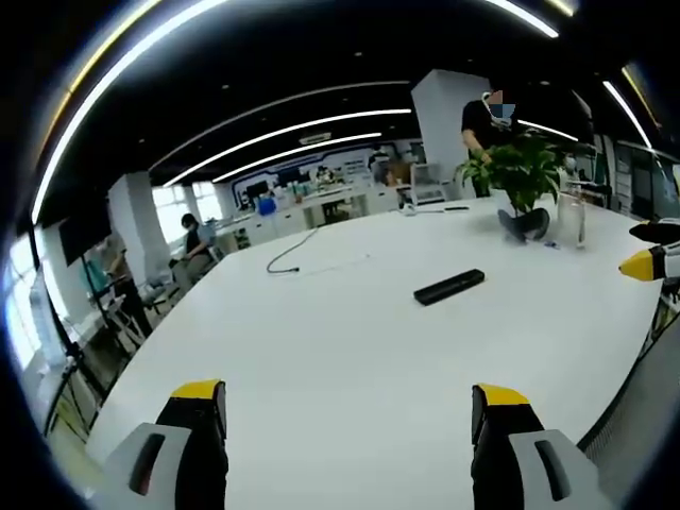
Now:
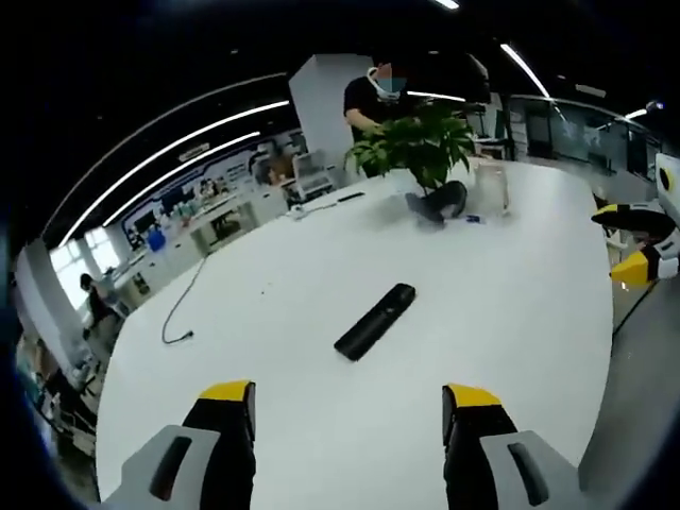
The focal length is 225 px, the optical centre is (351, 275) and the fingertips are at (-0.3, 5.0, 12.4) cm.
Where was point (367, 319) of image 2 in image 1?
[444, 283]
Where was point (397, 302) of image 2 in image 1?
[470, 280]
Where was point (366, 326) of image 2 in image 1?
[441, 287]
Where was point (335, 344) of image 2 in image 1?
[414, 292]
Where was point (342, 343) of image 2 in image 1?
[420, 293]
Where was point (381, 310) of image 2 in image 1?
[457, 281]
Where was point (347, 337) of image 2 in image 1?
[425, 290]
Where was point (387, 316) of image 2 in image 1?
[459, 285]
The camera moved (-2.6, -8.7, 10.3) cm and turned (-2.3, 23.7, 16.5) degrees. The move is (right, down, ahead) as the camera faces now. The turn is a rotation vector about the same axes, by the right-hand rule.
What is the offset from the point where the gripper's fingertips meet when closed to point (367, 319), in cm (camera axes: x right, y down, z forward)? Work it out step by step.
Match in image 1: (444, 283)
Lens distortion: small
Without the rotation = (444, 283) rotated by (2.3, -23.7, -16.5) degrees = (345, 262)
Shift in y = 262 - 319 = -57 px
Pixels from centre = 262 - 275 = -13 px
Depth = (focal length * move down - pixels from centre * move ahead) / shift = (225 * (-8.7) - (-13) * 10.3) / (-57) = (-1957.5 - (-133.9)) / (-57) = -1823.6 / (-57) = 32.0 cm
Right of the camera = (x - centre x) * depth / focal length = (367 - 351) * 32.0 / 225 = 2.3 cm
Down from the camera = (y - centre y) * depth / focal length = (319 - 275) * 32.0 / 225 = 6.3 cm
Offset = (right, down, depth) - fingertips = (2.3, 6.3, 32.0) - (-0.3, 5.0, 12.4) = (2.6, 1.3, 19.6) cm
Is that point where the fingertips would close? no
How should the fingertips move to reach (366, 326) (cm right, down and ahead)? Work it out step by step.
Match in image 1: (441, 287)
Lens distortion: small
Without the rotation = (441, 287) rotated by (2.3, -23.7, -16.5) degrees = (343, 266)
Shift in y = 266 - 326 = -60 px
Pixels from centre = 266 - 275 = -9 px
Depth = (focal length * move down - pixels from centre * move ahead) / shift = (225 * (-8.7) - (-9) * 10.3) / (-60) = (-1957.5 - (-92.7)) / (-60) = -1864.8 / (-60) = 31.1 cm
Right of the camera: about 2.0 cm
Down from the camera: about 7.2 cm
Offset = (right, down, depth) - fingertips = (2.0, 7.2, 31.1) - (-0.3, 5.0, 12.4) = (2.3, 2.2, 18.7) cm
Is that point where the fingertips would close? no
